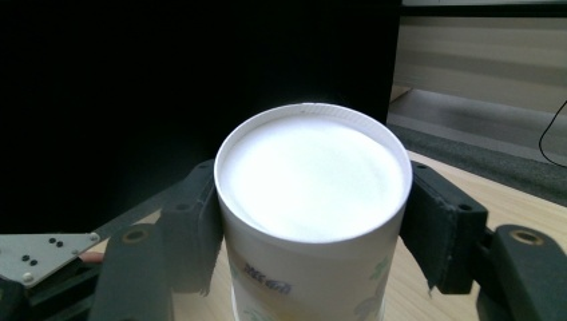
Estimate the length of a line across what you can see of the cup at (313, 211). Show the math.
Physical span ≈ 4.5 cm
Edges: (222, 211), (403, 211)
Span in pixels = 403 - 222 = 181 px
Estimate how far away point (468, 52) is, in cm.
139.9
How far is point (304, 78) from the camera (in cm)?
87.2
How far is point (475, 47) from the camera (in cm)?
137.0
